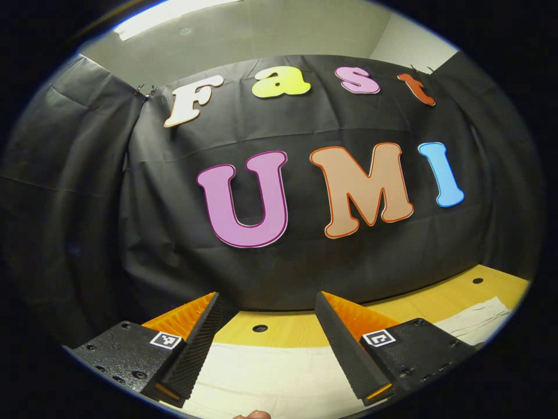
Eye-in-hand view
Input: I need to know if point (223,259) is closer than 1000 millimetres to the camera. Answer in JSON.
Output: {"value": true}
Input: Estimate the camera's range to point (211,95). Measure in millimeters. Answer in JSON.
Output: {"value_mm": 623}
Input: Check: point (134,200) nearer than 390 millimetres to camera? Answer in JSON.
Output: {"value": false}
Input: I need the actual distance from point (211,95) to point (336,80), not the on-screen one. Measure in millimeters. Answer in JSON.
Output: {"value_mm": 539}
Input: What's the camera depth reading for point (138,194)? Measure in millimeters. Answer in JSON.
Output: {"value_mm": 586}
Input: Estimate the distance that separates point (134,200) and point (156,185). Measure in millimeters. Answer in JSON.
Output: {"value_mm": 141}
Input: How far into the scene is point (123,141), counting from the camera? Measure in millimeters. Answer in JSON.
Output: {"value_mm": 595}
